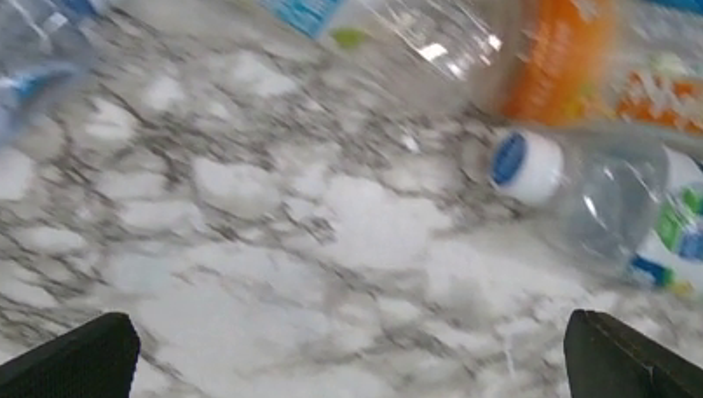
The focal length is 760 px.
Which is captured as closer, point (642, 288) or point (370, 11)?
point (370, 11)

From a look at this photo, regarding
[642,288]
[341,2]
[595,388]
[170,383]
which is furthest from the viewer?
[642,288]

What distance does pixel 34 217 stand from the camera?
29.8 cm

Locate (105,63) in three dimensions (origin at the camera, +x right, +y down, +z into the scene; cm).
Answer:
(-9.7, -5.3, 30.6)

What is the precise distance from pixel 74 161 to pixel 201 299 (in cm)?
7.6

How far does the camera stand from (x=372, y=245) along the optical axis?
13.74 inches

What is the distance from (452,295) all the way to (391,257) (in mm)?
38

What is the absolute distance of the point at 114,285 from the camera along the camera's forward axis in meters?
0.310

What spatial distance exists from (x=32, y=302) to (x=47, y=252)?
0.82 inches

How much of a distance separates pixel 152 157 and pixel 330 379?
127 millimetres

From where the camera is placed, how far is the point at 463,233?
0.365 m

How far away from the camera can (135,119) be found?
310mm

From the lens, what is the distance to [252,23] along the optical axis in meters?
0.324

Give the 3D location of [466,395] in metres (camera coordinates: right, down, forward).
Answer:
(0.058, 0.098, 0.371)

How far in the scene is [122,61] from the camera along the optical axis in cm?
30.7

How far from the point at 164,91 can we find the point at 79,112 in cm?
3.4

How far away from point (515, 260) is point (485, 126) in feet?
0.227

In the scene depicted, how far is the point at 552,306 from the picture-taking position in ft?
1.267

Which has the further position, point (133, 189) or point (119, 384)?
point (133, 189)

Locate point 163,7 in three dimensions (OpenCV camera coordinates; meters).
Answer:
(-0.075, -0.077, 0.312)

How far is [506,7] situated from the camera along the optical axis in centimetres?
30.0

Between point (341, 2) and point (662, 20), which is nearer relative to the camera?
point (341, 2)

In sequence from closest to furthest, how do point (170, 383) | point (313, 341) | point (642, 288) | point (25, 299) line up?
point (25, 299), point (170, 383), point (313, 341), point (642, 288)
